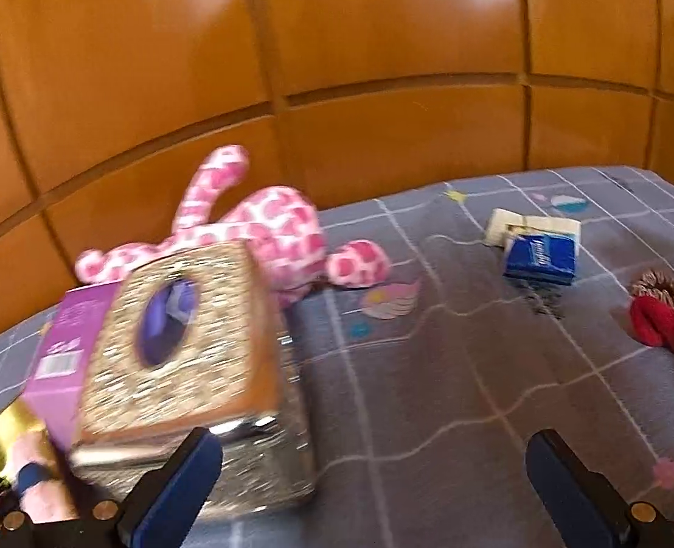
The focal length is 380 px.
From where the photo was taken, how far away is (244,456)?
0.149 metres

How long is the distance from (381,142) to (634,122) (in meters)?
0.559

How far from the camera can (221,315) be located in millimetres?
193

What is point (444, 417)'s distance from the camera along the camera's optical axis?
229 millimetres

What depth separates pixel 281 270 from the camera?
0.296m

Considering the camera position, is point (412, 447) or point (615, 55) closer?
point (412, 447)

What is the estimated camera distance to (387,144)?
517 millimetres

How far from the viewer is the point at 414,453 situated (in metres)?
0.212

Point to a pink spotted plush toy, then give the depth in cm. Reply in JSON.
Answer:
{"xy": [267, 226], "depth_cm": 28.6}

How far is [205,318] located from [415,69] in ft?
1.466

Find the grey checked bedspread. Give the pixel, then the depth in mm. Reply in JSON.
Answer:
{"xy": [438, 384], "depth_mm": 254}

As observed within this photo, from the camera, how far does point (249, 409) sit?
0.147 meters

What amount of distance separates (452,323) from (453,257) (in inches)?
3.89

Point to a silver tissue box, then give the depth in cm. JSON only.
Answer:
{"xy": [182, 360], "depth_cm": 16.8}

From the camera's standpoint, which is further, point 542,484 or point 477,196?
point 477,196

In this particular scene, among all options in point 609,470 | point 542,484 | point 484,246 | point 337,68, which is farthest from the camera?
point 337,68

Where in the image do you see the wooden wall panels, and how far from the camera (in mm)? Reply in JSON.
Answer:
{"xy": [316, 19], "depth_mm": 398}

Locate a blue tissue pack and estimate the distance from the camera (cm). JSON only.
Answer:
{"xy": [541, 259], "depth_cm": 31.8}

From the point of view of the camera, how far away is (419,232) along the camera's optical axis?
16.86 inches

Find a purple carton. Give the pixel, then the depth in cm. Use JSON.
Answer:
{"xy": [64, 360], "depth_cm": 19.7}

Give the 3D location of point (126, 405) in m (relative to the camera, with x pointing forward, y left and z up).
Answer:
(0.149, 0.102, -0.058)

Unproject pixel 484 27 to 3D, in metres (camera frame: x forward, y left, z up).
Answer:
(0.432, -0.202, 0.374)

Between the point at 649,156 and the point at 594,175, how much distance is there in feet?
0.960
